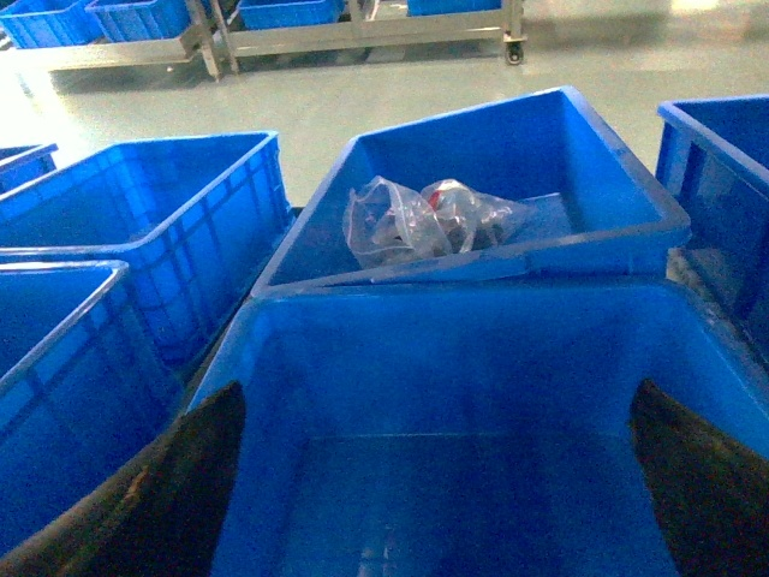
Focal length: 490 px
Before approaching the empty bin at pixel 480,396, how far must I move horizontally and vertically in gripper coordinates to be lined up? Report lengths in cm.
right by 6.5 cm, down by 20.9 cm
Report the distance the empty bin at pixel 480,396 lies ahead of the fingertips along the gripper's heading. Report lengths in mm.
238 mm
